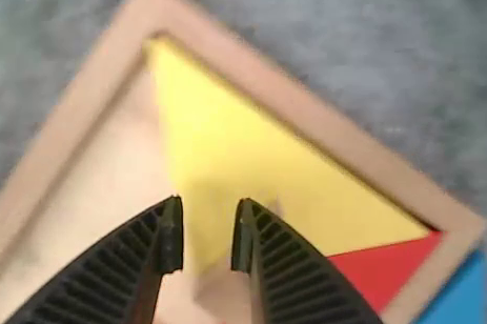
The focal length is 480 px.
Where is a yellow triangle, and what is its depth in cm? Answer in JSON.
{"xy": [231, 154], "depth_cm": 13.6}
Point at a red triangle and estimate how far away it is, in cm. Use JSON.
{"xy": [379, 270], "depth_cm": 14.3}
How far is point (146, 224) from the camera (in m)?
0.115
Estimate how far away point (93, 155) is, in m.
0.141
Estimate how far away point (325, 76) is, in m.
0.142
